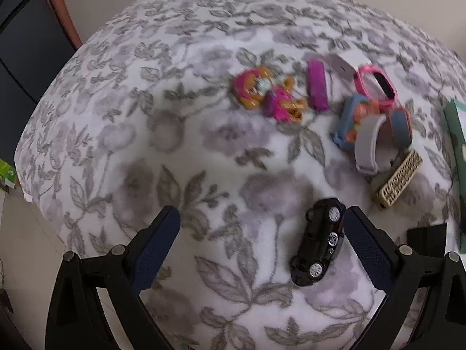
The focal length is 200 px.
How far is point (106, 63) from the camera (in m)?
0.274
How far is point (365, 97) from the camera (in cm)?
20.0
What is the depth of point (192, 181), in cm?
17.8
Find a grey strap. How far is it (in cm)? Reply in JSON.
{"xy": [367, 145], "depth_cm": 15.5}
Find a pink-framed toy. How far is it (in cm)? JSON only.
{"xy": [375, 86], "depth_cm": 23.1}
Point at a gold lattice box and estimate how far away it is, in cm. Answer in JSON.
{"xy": [397, 178], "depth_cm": 16.1}
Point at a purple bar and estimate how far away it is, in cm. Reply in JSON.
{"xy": [317, 85], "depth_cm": 21.7}
